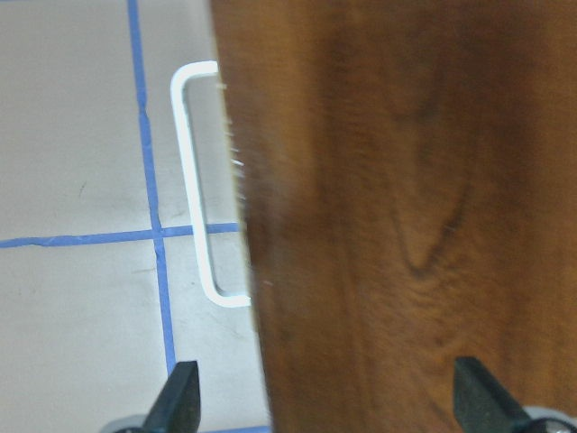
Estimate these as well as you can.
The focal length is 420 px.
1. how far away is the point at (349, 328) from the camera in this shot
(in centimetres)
Looks like 28 centimetres.
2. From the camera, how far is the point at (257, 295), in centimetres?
About 27 centimetres from the camera.
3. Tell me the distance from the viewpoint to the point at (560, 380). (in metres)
About 0.30 metres.
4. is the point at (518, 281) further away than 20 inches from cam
no
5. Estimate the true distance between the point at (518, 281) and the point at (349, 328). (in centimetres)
I get 12 centimetres.
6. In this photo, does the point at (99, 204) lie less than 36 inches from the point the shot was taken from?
yes
